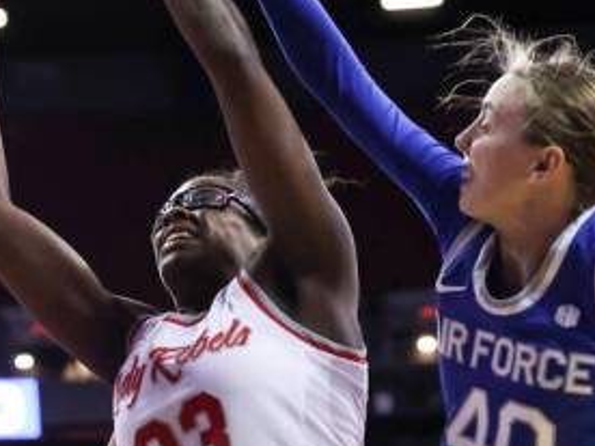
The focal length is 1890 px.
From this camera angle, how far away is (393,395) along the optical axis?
1991cm

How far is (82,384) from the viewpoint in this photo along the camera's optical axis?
20117 mm

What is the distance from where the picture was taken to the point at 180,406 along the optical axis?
3.62m

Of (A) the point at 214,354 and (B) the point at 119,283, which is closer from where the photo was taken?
(A) the point at 214,354

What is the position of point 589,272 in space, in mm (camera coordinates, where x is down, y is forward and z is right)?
(91, 3476, 526)

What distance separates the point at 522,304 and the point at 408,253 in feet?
57.2

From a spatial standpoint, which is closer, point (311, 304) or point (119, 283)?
point (311, 304)

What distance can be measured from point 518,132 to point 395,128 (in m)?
0.34

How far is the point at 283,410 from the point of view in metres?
3.58

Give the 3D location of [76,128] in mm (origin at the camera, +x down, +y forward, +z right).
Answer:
(-1094, 21677, -2537)

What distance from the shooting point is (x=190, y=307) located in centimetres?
392

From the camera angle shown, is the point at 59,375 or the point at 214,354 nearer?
the point at 214,354

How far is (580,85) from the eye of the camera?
12.2ft

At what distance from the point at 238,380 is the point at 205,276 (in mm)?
370

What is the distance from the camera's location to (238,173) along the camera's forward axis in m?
4.16

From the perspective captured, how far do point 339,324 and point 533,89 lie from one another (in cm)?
58

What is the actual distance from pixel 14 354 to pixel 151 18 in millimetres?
4118

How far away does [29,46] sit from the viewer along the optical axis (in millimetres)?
21669

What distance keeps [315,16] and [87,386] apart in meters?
16.5

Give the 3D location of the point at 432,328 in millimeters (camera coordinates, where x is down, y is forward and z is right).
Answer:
(1125, 20270, 1426)

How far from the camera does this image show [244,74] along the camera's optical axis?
3.68 meters
